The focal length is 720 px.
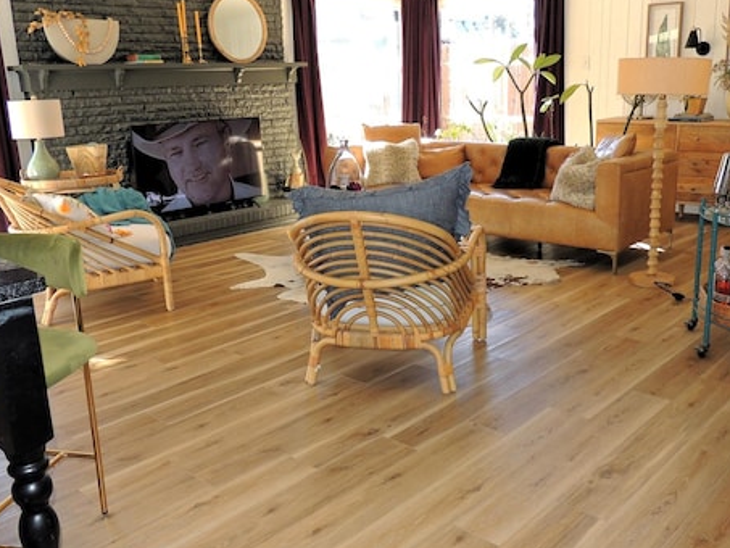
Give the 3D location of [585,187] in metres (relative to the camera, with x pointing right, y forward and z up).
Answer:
(1.55, 5.00, 0.60)

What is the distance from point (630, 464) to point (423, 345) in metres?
0.96

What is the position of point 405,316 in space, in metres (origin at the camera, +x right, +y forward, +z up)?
(0.17, 3.03, -0.18)

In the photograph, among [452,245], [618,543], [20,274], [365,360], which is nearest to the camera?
[20,274]

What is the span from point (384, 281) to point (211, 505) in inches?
42.8

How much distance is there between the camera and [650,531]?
83.6 inches

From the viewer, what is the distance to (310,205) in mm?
3020

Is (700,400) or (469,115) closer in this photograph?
(700,400)

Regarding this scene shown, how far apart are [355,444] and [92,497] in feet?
3.03

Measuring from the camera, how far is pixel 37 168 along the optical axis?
207 inches

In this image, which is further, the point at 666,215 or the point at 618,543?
the point at 666,215

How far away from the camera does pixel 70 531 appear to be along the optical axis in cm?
227

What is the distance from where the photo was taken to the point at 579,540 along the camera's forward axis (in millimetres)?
2097

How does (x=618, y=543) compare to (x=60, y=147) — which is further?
(x=60, y=147)

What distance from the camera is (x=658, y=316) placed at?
4.03m

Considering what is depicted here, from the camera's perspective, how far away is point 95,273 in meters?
4.32

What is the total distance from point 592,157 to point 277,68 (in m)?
3.49

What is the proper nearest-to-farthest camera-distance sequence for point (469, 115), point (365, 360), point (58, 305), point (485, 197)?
point (365, 360) → point (58, 305) → point (485, 197) → point (469, 115)

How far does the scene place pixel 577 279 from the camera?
4.84 metres

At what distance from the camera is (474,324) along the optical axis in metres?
3.72

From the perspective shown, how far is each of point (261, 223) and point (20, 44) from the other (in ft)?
8.11

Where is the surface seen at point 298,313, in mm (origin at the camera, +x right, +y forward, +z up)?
(-389, 4303, -234)

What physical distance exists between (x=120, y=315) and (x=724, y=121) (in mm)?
5272
